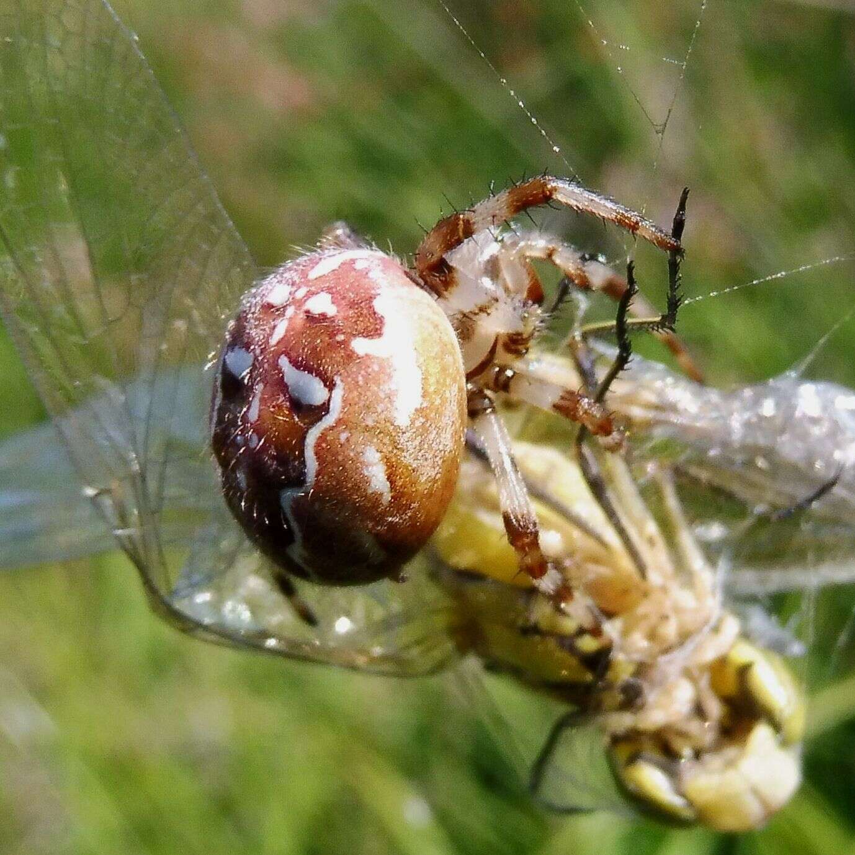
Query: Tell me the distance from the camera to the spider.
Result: 6 centimeters.
